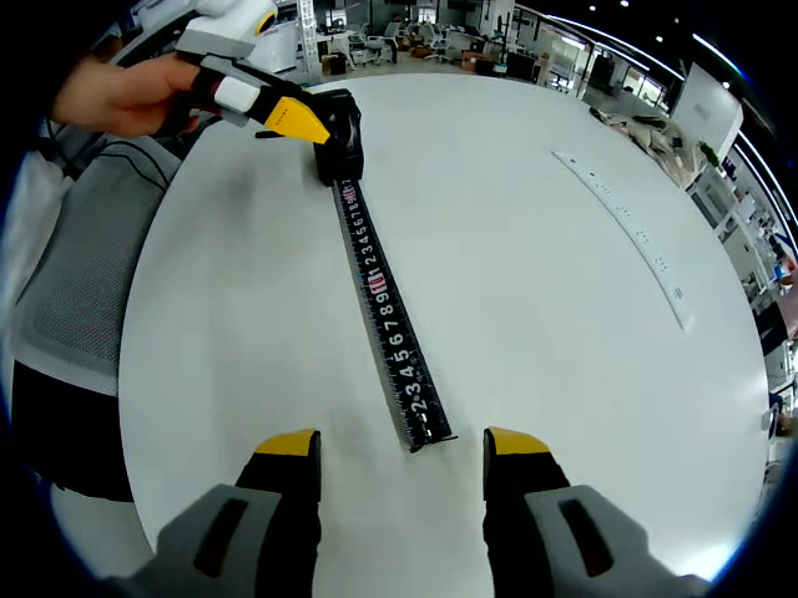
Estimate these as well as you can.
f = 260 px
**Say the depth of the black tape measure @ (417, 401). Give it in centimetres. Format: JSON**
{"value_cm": 13.4}

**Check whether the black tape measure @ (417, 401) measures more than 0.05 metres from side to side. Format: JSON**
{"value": false}

